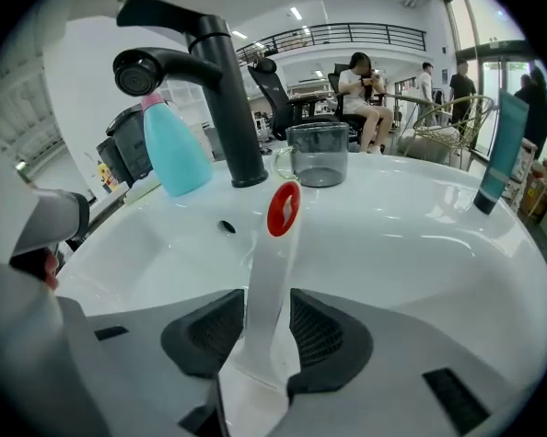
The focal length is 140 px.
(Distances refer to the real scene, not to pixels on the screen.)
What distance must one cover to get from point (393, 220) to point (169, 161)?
24.6 cm

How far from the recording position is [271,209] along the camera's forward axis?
97mm

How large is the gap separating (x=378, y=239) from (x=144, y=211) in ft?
1.127

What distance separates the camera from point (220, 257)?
0.576 feet

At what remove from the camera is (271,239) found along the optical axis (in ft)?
0.289

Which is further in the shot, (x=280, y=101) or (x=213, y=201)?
(x=280, y=101)

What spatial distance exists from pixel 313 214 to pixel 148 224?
0.299m

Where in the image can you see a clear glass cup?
(318, 154)

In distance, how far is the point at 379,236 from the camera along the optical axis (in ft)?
0.273

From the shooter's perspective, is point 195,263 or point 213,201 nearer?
point 213,201

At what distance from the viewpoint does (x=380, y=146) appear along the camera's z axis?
1350 mm

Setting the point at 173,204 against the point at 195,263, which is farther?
the point at 195,263

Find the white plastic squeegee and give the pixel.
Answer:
(273, 263)

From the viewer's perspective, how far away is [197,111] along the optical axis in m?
2.164

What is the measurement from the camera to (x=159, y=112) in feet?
0.393

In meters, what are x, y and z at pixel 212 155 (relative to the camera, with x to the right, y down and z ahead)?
(-1.159, -1.200, 2.383)

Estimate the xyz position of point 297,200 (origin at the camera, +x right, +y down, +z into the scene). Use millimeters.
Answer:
(17, -13, 95)

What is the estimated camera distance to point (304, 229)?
0.329 feet

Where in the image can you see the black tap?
(217, 88)

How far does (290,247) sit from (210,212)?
0.319 ft
